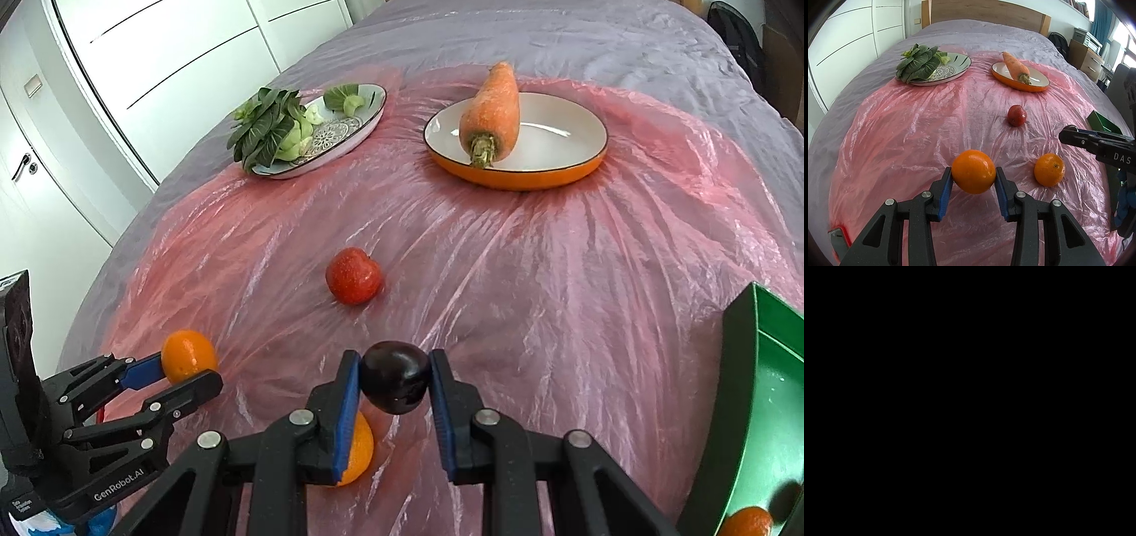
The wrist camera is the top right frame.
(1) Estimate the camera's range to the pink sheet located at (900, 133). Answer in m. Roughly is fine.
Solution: 0.16 meters
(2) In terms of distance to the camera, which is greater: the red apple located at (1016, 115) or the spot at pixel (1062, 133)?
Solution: the red apple located at (1016, 115)
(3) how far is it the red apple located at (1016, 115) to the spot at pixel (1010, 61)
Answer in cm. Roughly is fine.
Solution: 22 centimeters
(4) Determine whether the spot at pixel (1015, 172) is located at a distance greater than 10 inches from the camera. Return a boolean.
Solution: false
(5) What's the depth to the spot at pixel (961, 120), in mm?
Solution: 182 millimeters
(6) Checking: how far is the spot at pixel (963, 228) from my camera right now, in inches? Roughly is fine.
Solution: 4 inches
